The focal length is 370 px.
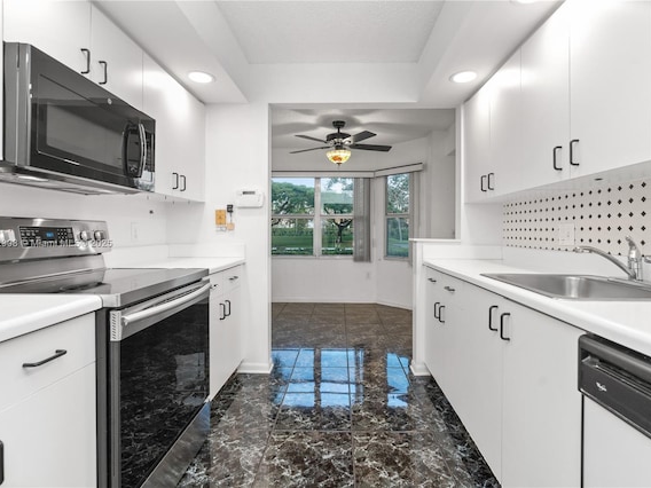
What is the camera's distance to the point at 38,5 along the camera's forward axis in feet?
4.55

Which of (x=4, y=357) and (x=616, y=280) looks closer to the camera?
(x=4, y=357)

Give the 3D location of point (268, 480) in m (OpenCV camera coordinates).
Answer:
(-0.26, 1.08, 1.72)

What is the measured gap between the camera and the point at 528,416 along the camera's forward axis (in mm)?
1272

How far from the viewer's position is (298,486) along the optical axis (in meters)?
1.68

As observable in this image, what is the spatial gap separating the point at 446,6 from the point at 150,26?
1606 mm

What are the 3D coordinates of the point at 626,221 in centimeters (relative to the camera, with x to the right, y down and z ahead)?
(141, -10, 172)

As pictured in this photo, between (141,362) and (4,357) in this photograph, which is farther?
(141,362)

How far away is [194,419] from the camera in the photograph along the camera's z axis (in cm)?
187

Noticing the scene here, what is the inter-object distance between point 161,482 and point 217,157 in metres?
2.29

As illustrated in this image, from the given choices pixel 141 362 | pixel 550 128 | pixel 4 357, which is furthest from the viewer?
pixel 550 128

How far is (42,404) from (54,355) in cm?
12

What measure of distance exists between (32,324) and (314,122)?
13.6 ft

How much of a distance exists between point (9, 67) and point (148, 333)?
101cm

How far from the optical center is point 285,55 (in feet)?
9.42

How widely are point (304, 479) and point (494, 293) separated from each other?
3.95 ft

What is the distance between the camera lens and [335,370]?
3052 mm

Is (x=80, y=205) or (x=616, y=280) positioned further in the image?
(x=80, y=205)

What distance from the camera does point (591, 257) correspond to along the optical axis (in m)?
1.91

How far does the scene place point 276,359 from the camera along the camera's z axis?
11.0ft

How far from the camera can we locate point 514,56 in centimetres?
207

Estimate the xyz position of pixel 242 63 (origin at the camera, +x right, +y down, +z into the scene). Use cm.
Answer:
(-63, -136, 283)

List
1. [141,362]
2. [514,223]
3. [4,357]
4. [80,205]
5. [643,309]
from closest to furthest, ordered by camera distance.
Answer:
1. [4,357]
2. [643,309]
3. [141,362]
4. [80,205]
5. [514,223]
